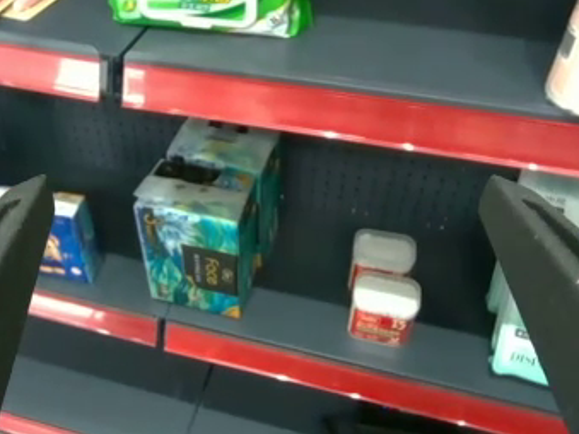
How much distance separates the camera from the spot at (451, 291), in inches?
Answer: 33.1
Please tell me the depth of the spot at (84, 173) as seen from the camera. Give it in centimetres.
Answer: 94.4
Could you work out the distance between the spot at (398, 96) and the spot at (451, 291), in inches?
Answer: 17.6
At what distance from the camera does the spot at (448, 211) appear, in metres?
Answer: 0.886
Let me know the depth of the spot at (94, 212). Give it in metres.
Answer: 0.886
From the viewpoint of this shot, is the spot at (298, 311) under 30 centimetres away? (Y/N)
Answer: N
